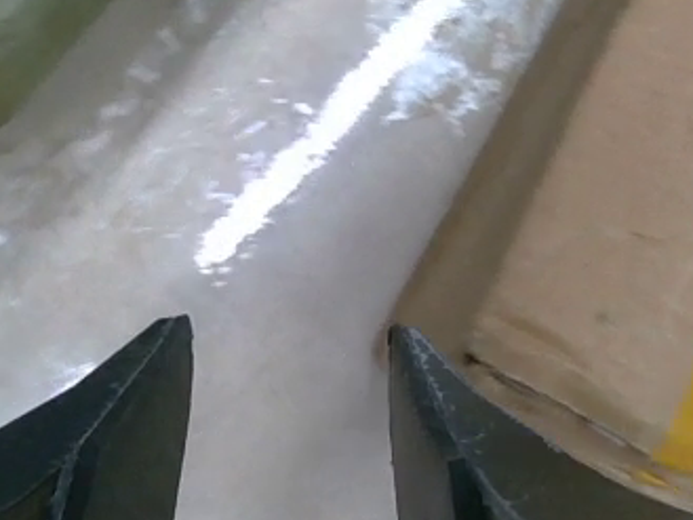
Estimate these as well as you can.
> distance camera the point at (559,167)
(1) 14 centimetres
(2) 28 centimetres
(1) 14 centimetres
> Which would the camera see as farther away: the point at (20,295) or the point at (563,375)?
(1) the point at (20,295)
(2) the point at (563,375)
(1) the point at (20,295)
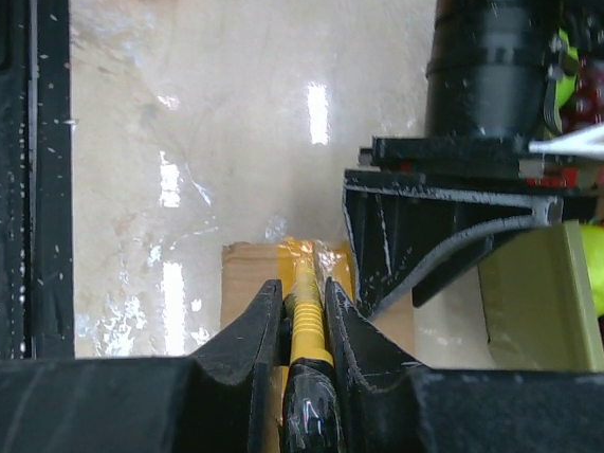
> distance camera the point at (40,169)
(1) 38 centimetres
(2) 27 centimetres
(1) 38 centimetres
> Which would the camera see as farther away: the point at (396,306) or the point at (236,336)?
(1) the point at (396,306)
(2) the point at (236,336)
(1) the point at (396,306)
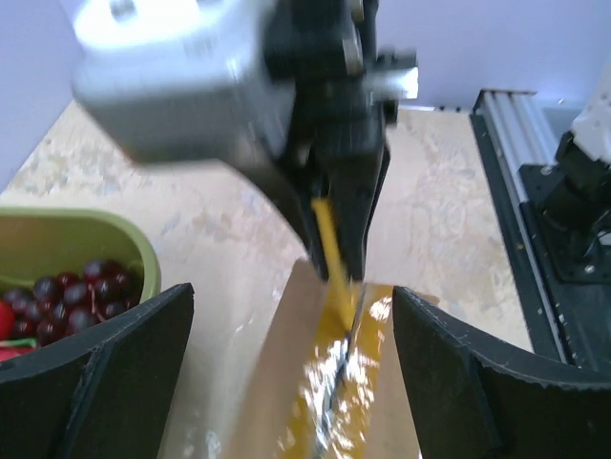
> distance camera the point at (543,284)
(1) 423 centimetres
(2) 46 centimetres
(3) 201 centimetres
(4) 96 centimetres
(2) 46 centimetres
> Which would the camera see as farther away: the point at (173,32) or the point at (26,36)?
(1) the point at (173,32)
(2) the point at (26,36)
(2) the point at (26,36)
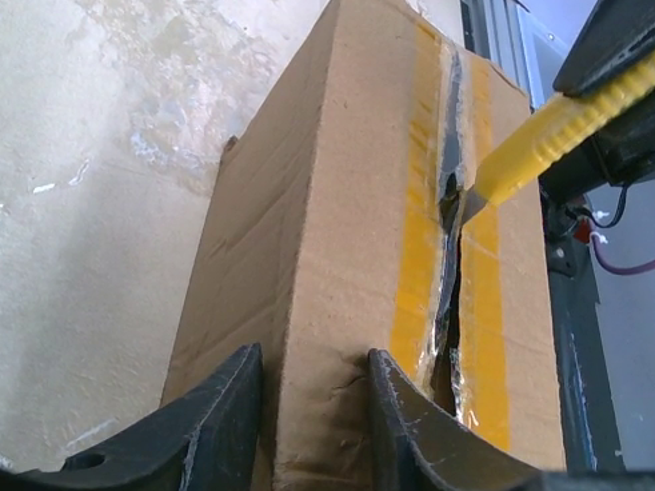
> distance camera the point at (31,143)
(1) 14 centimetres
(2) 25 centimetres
(2) 25 centimetres
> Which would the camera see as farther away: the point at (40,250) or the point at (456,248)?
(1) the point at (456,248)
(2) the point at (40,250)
(2) the point at (40,250)
